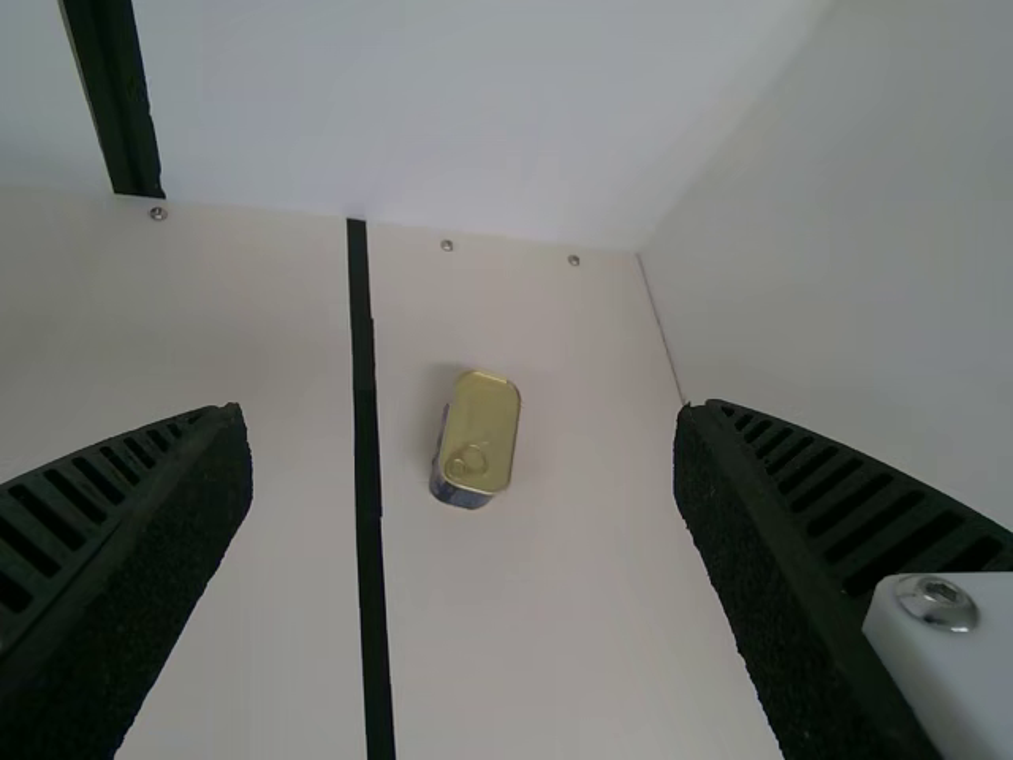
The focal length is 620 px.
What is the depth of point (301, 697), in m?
0.393
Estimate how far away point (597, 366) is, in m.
0.610
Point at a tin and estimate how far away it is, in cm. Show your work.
Position in the image: (480, 431)
Edges: (463, 506), (493, 373)
Span in pixels = sqrt((493 - 463)^2 + (506 - 373)^2) = 136 px
Real span ≈ 10.7 cm
Depth = focal length * real span / span in pixels = 620 * 10.7 / 136 = 48.8 cm
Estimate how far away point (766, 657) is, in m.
0.077
